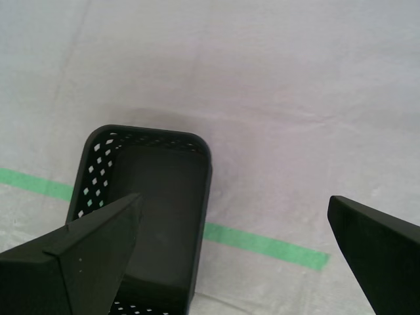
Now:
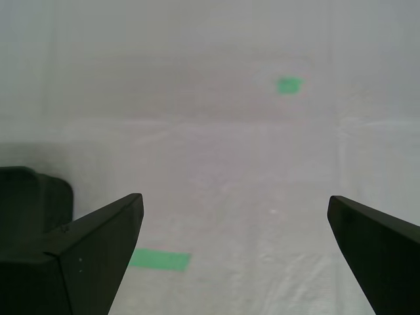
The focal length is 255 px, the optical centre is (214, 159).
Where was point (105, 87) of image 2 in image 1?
[257, 71]
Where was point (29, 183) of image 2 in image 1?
[171, 151]
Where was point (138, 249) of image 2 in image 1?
[273, 237]
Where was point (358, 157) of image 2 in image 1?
out of view
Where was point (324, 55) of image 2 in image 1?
out of view
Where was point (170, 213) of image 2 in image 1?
[311, 208]
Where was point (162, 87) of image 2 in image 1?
[317, 80]
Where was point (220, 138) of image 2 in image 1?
[374, 141]
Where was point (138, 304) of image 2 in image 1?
[266, 293]
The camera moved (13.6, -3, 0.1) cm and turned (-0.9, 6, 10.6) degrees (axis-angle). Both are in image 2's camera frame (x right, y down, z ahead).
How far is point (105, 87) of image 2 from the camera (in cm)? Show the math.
Match in image 1: (257, 71)
Lens distortion: small
Without the rotation = (257, 71) rotated by (0.9, -6, -10.6) degrees = (213, 63)
Parallax in x = 213 - 105 = 108 px
Pixels from centre = 213 - 214 = -1 px
Depth = (focal length · move right - pixels from centre · move ahead) / parallax = (255 · 13.6 - (-1) · 0.1) / 108 = (3468 - (-0.1)) / 108 = 3468.1 / 108 = 32.1 cm
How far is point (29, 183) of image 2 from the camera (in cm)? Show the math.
Match in image 1: (171, 151)
Lens distortion: small
Without the rotation = (171, 151) rotated by (0.9, -6, -10.6) degrees = (142, 158)
Parallax in x = 142 - 29 = 113 px
Pixels from centre = 142 - 214 = -72 px
Depth = (focal length · move right - pixels from centre · move ahead) / parallax = (255 · 13.6 - (-72) · 0.1) / 113 = (3468 - (-7.2)) / 113 = 3475.2 / 113 = 30.8 cm
